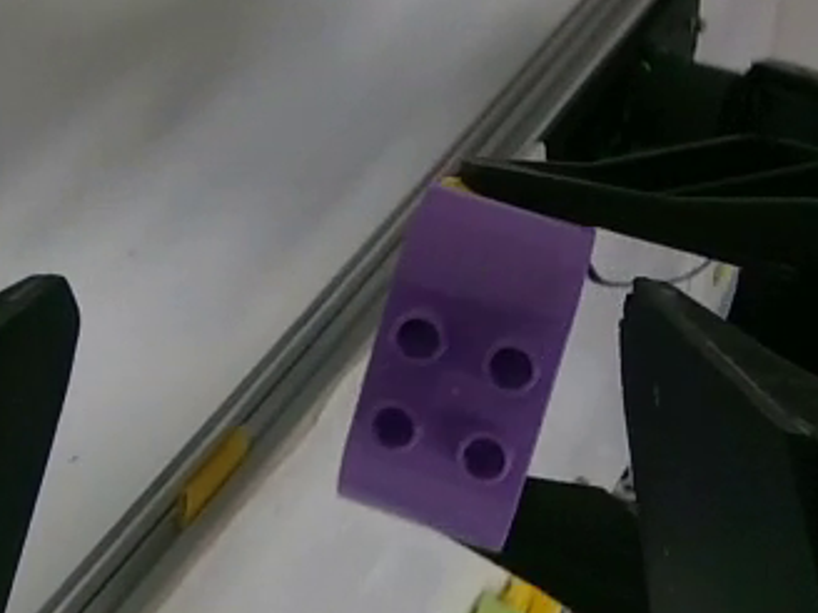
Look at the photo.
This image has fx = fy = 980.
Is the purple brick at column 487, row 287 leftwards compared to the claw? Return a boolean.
False
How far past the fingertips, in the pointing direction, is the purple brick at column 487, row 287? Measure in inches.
Something like 0.5 inches.
